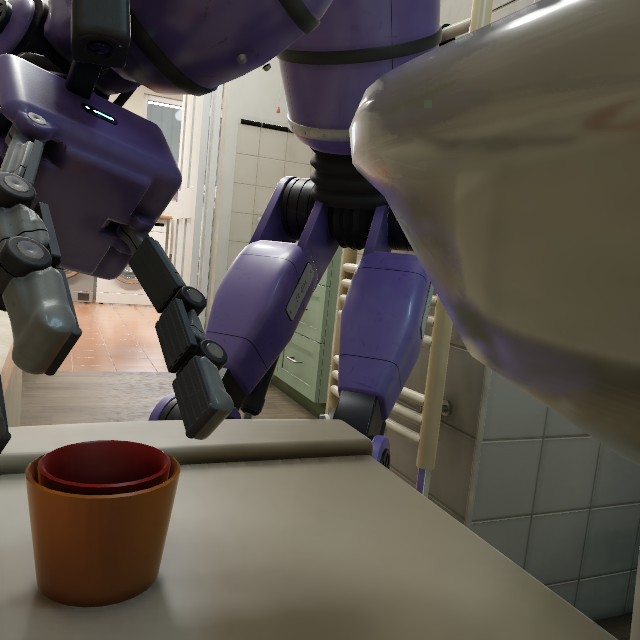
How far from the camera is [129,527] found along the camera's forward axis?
21.2 cm

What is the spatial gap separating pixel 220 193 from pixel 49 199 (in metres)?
2.964

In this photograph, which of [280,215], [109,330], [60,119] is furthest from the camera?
[109,330]

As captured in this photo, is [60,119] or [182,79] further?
[182,79]

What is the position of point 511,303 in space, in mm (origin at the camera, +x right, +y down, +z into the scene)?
(72, -6, 226)

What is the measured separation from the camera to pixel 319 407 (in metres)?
2.559

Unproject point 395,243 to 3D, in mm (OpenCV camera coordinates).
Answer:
(114, -116, 909)

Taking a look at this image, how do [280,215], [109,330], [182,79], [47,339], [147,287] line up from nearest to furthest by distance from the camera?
[47,339], [147,287], [182,79], [280,215], [109,330]

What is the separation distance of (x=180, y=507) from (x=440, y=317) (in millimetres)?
817

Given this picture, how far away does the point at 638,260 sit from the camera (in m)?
0.161

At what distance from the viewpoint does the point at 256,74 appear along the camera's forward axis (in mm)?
3121

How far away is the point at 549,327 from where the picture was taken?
21.5cm

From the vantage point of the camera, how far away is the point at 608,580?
1260mm

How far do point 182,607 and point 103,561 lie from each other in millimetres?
34

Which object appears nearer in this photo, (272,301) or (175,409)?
(175,409)

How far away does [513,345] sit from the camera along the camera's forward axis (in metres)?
0.245

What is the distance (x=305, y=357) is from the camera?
2586 millimetres

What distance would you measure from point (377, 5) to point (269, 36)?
456 millimetres

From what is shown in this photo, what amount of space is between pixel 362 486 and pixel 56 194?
0.225 m

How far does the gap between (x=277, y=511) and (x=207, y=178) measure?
10.240 ft

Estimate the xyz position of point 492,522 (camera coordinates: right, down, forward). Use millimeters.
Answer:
(317, 373, 1106)

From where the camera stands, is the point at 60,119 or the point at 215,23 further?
the point at 215,23

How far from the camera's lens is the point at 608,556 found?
1.249 metres
